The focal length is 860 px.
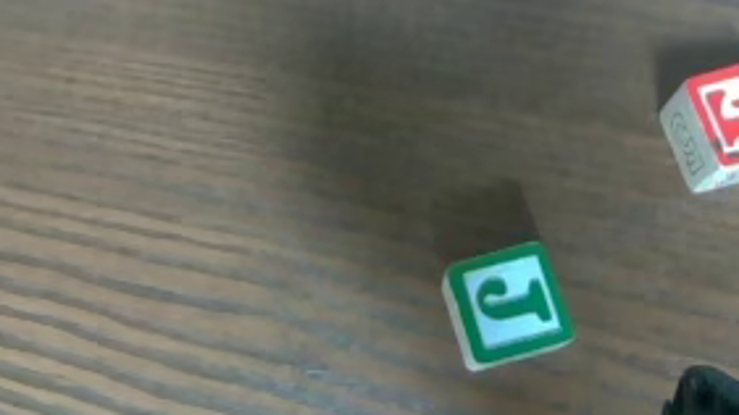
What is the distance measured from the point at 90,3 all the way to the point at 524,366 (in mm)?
207

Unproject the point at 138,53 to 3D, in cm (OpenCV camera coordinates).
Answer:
(-8.8, -5.8, 31.4)

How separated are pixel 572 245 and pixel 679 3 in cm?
9.7

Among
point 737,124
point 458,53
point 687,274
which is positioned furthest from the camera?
point 458,53

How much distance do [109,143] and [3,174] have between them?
41 millimetres

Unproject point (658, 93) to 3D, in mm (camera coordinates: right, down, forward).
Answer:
(98, -40, 304)

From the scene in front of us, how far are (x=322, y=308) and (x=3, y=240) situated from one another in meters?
0.12

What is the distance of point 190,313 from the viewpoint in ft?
0.95

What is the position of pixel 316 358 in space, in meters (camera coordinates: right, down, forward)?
(-0.018, 0.049, 0.286)

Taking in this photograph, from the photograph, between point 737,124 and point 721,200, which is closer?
point 737,124

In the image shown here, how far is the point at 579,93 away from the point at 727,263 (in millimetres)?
72

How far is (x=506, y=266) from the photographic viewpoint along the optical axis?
0.855ft

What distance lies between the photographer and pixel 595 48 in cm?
30.8

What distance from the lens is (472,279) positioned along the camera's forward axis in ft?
0.85

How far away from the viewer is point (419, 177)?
300 mm

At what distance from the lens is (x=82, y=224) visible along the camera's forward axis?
299 mm

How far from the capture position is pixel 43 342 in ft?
0.95

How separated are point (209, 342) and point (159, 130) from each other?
0.08 meters

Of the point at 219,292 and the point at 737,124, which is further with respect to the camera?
the point at 219,292

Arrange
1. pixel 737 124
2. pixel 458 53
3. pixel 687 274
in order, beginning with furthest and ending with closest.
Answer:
pixel 458 53 > pixel 687 274 > pixel 737 124

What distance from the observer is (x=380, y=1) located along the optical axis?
31.6cm

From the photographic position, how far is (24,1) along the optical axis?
1.055 feet
